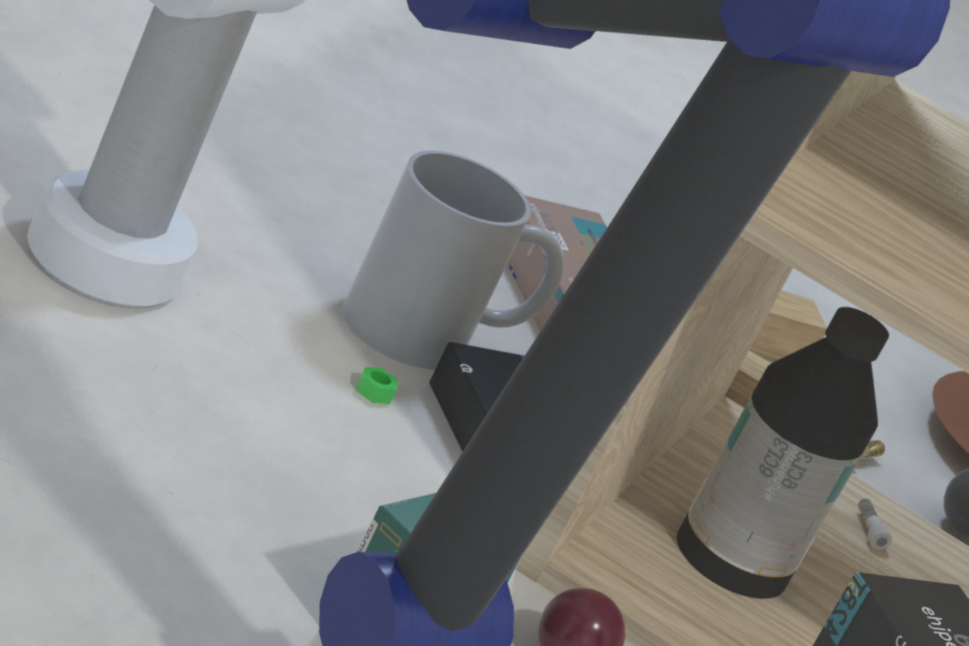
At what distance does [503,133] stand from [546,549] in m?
0.523

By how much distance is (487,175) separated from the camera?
1594mm

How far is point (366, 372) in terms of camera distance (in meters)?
1.528

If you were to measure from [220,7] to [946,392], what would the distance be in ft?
1.981

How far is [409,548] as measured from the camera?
1163 millimetres

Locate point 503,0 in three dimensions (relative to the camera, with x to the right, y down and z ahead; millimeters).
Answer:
(7, -120, 1048)

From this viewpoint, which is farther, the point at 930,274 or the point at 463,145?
the point at 463,145

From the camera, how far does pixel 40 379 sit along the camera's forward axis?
4.630ft

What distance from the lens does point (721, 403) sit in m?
1.662

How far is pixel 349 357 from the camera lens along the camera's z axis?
61.24 inches

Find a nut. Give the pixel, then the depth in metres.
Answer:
(377, 385), 1.521 metres

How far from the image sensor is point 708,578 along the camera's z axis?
4.873ft

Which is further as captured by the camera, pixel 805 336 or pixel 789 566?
pixel 805 336

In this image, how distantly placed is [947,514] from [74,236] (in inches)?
21.40

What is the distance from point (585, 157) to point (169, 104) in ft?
1.682

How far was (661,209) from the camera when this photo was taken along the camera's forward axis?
1.048m

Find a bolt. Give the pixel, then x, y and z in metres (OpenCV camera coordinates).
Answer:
[874, 526], at (0.219, 0.114, 1.587)

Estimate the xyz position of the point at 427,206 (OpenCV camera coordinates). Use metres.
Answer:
(-0.031, -0.063, 1.535)
